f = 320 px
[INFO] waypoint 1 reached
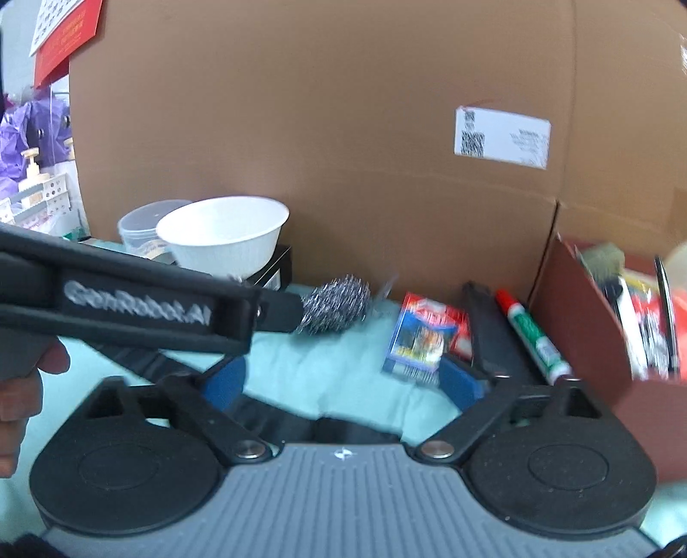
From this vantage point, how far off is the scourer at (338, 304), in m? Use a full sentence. In camera coordinates, the scourer at (338, 304) has a depth of 0.242 meters.
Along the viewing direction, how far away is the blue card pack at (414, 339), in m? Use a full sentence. The distance between the lens and the blue card pack at (414, 339) is 0.233 meters.
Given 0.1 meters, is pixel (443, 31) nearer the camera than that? No.
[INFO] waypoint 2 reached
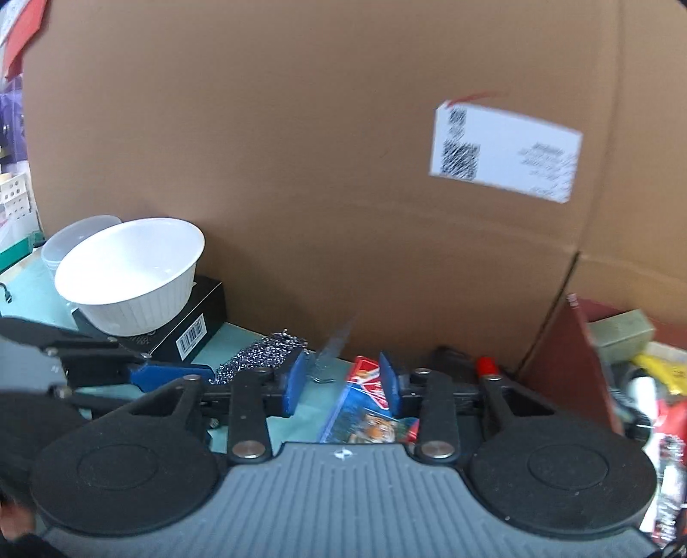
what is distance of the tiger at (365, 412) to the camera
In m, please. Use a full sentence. From where the picture was taken, the tiger at (365, 412) is about 0.182 meters away.
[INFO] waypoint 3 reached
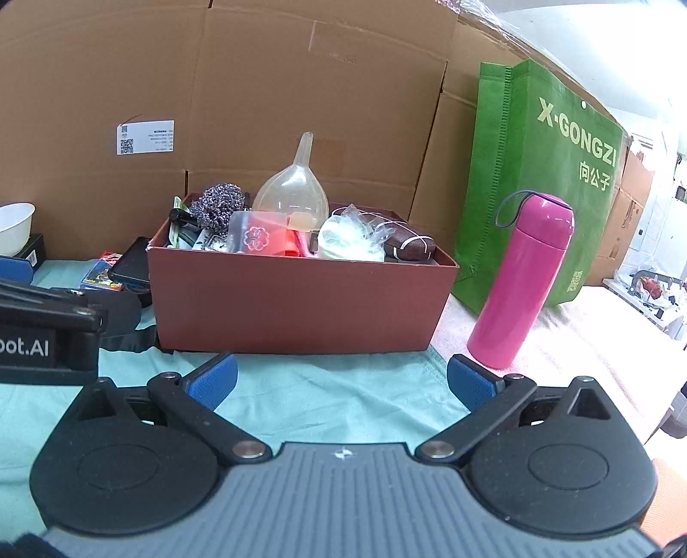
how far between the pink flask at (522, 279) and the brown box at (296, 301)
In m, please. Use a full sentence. The distance of the pink flask at (522, 279) from the brown box at (296, 301) is about 0.230 meters.
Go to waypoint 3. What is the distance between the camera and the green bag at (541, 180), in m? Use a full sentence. The green bag at (541, 180) is at a depth of 0.348 meters.
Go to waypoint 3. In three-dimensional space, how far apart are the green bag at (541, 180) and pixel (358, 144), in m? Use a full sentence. The green bag at (541, 180) and pixel (358, 144) sit about 0.254 meters from each other.
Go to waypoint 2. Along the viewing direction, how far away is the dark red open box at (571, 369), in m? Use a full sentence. The camera is separated from the dark red open box at (571, 369) by 0.148 meters.
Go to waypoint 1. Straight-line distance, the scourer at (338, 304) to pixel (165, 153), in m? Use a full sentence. A straight line from the scourer at (338, 304) to pixel (165, 153) would be 0.260 meters long.
